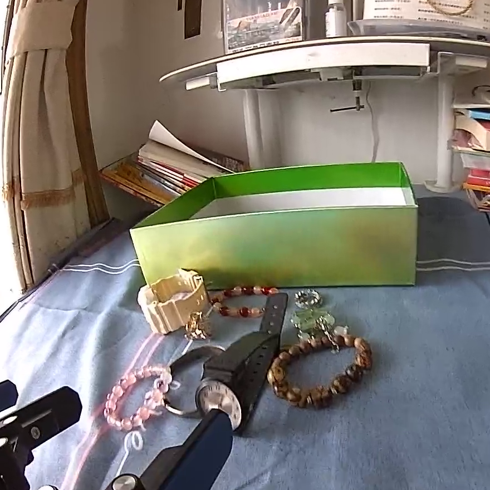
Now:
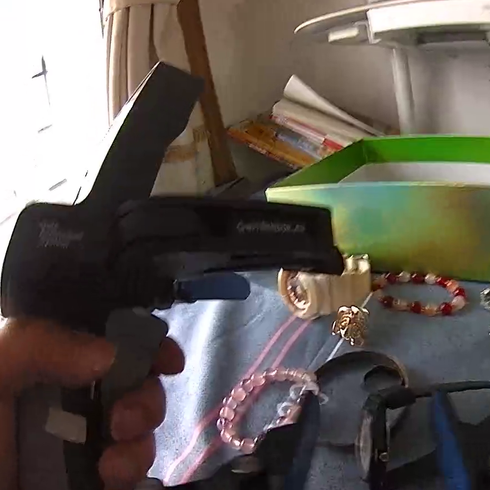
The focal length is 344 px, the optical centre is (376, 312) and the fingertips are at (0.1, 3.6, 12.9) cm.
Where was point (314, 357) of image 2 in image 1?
[171, 356]
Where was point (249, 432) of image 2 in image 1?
[126, 415]
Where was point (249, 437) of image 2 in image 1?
[127, 417]
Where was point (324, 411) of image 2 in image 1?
[177, 393]
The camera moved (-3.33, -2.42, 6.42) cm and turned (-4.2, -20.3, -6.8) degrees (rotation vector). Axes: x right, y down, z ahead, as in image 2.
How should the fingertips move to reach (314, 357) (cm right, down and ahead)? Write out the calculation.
In image 1: (171, 356)
Lens distortion: too large to triangulate
Estimated depth ~ 20.2 cm
Right of the camera = (x - centre x) * depth / focal length = (314 - 376) * 20.2 / 344 = -3.6 cm
Down from the camera = (y - centre y) * depth / focal length = (357 - 312) * 20.2 / 344 = 2.6 cm
Offset = (right, down, depth) - fingertips = (-3.6, 2.6, 20.2) - (0.1, 3.6, 12.9) = (-3.7, -1.0, 7.3) cm
Between the fingers? no
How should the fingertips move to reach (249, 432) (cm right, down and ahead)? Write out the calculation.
In image 1: (126, 415)
Lens distortion: too large to triangulate
Estimated depth ~ 16.2 cm
Right of the camera ~ -6.6 cm
Down from the camera ~ 6.3 cm
Offset = (right, down, depth) - fingertips = (-6.6, 6.3, 16.2) - (0.1, 3.6, 12.9) = (-6.7, 2.7, 3.3) cm
Between the fingers? no
